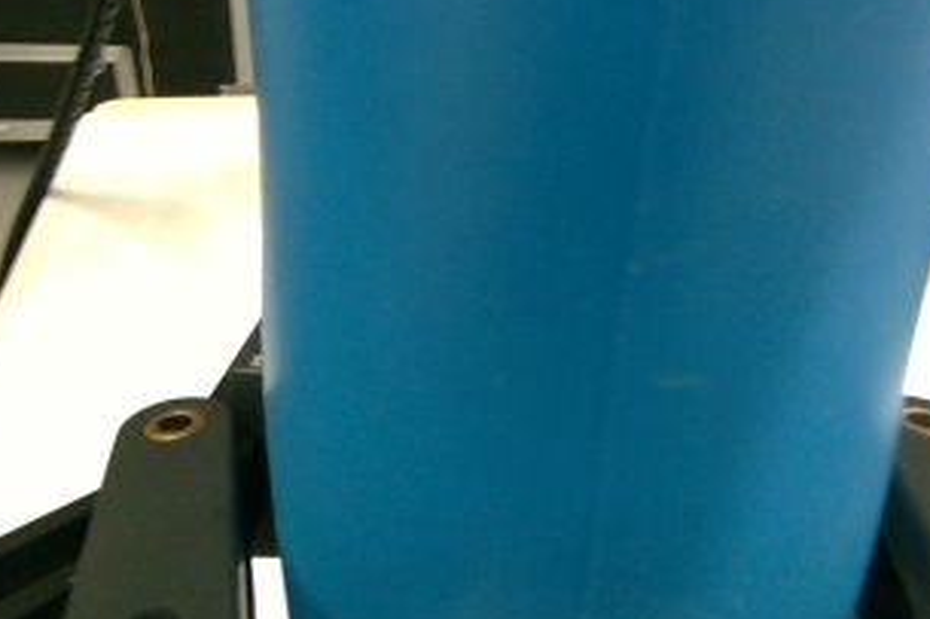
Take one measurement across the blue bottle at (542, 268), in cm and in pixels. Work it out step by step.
Physical size ≈ 5.6 cm
Edges: (266, 268), (925, 268)
Size in pixels = 925 − 266 = 659 px
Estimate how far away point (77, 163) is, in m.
0.439
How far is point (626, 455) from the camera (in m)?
0.051
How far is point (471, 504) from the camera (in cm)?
5.5
